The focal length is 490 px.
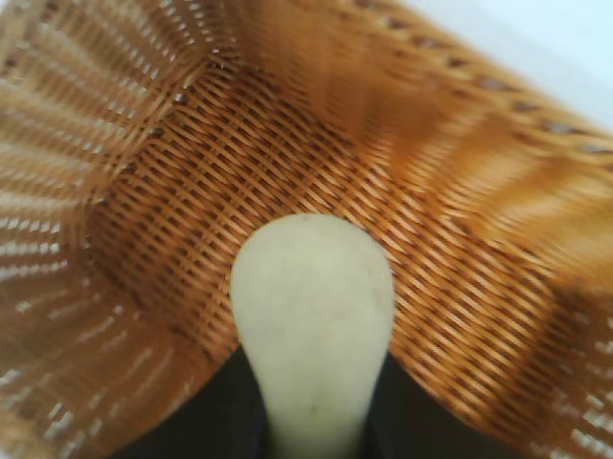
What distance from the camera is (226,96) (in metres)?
0.248

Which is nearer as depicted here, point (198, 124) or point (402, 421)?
point (402, 421)

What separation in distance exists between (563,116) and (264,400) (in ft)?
0.448

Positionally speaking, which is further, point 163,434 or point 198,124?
point 198,124

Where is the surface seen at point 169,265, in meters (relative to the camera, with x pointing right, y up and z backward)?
(-0.068, -0.022, -0.237)

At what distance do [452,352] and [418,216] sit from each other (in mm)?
67

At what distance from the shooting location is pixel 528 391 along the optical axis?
0.230 metres

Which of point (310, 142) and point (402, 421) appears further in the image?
point (310, 142)

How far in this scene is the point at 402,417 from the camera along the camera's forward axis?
0.075 m

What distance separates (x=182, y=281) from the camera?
0.776 feet

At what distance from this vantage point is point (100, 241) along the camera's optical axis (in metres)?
0.239

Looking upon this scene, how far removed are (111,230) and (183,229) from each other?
0.035 meters

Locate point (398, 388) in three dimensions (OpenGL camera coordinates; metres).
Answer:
(0.015, -0.029, -0.084)

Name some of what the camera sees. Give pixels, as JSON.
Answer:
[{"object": "pastry", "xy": [313, 316]}]

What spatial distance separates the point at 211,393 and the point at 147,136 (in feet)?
0.621

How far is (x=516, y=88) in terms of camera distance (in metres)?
0.163

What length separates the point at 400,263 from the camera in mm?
240

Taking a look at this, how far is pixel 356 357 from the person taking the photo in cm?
8.3
